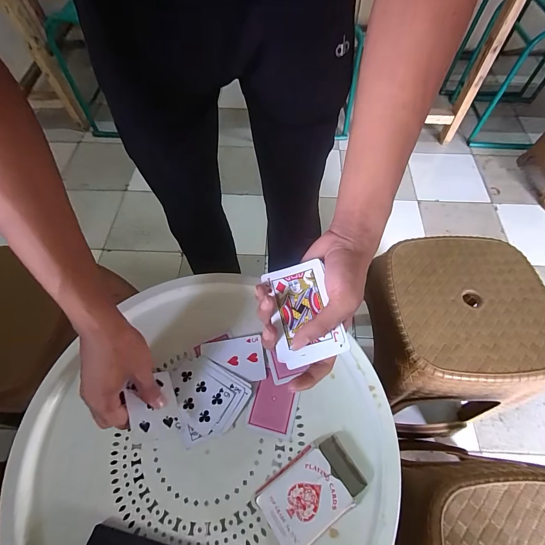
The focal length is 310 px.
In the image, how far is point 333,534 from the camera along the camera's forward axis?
0.330 meters

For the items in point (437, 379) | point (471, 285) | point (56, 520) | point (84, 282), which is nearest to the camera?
point (84, 282)

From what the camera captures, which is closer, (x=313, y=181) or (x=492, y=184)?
(x=313, y=181)

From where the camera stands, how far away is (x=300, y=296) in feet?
0.999

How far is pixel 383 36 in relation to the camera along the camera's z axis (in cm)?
26.9

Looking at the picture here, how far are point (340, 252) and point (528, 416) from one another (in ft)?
3.101

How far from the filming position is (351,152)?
31.4 cm

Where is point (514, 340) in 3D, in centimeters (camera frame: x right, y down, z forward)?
(38.4, 10.9, 48.3)

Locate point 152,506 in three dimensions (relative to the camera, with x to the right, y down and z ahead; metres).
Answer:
(-0.137, 0.268, 0.347)

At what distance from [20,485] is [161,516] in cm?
16.3

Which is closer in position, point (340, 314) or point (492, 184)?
point (340, 314)

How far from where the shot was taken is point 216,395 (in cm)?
40.3

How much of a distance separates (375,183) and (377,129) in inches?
1.88

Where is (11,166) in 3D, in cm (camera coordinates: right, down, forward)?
(-21.5, -8.7, 26.3)

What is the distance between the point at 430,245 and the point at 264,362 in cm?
38.8

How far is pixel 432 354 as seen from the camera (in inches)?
18.52

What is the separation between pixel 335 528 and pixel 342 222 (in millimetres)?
334

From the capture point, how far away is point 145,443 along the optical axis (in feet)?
1.245

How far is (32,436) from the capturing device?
0.373 m

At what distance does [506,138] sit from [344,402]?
1.712m

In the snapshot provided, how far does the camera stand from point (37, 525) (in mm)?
332

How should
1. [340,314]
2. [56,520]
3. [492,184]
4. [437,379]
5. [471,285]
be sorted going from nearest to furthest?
1. [340,314]
2. [56,520]
3. [437,379]
4. [471,285]
5. [492,184]
